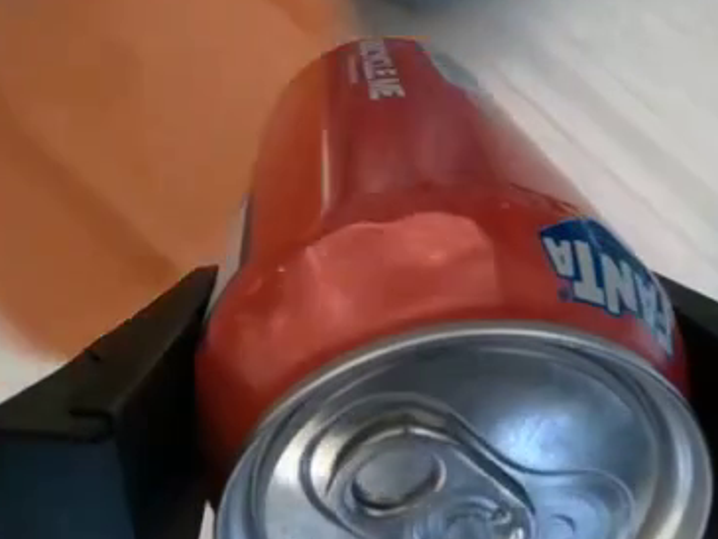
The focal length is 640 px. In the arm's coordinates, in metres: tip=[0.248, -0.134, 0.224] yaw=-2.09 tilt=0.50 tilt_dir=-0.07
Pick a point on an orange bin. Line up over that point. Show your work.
Orange bin: pixel (36, 32)
Going straight down, the gripper lands at: (442, 310)
Offset right in the image ≈ -0.269 m
Offset up in the image ≈ 0.142 m
Image right, in the arm's axes = (cos(yaw), sin(yaw)) = (cos(-2.09), sin(-2.09)) = (-0.496, -0.868)
Image up, in the arm's axes = (-sin(yaw), cos(yaw)) = (0.868, -0.496)
Move = offset right * image right + offset up * image up = -0.269 * (-0.496, -0.868) + 0.142 * (0.868, -0.496) = (0.257, 0.163) m
Target = tip + move = (0.248, -0.134) + (0.257, 0.163) = (0.505, 0.029) m
Distance to move = sqrt(0.257^2 + 0.163^2) = 0.304 m
Already lined up (within 0.02 m)? 0.304 >= 0.02, so no
